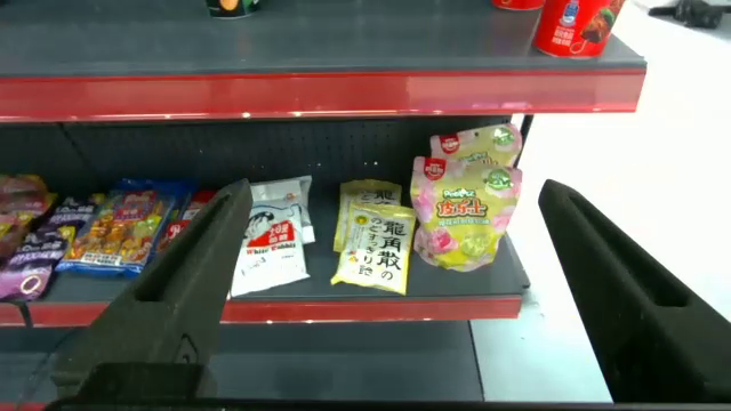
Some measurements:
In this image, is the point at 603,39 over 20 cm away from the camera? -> yes
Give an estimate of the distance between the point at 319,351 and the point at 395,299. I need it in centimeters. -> 45.3 cm
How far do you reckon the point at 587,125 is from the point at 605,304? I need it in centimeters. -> 208.5 cm
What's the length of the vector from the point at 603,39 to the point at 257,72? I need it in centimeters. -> 32.3 cm
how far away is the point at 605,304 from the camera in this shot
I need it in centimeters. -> 9.2 cm
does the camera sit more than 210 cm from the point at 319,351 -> no
